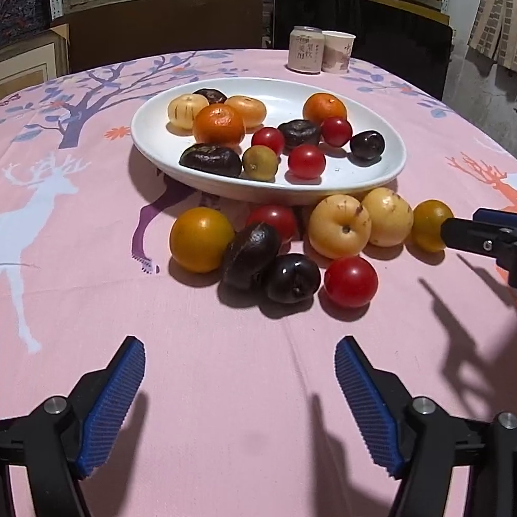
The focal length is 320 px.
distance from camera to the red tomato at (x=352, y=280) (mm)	161
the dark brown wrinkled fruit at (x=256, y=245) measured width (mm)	22
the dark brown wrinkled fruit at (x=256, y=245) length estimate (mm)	38
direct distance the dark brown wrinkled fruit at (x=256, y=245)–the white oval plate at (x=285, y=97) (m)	0.277
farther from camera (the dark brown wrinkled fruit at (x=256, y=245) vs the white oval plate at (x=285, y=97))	white oval plate
